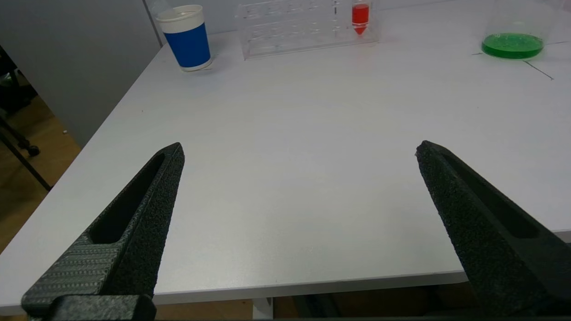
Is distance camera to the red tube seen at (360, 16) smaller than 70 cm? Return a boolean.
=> true
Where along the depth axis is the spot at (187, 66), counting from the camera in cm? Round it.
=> 53 cm
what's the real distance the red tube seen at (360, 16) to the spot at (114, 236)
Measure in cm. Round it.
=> 52 cm
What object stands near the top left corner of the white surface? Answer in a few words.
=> A blue and white cup
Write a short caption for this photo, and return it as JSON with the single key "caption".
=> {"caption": "A robot gripper over a white table with a cup, a clear rack holding a red-filled tube, and a container of green liquid"}
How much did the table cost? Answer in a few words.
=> Can't tell from the photo
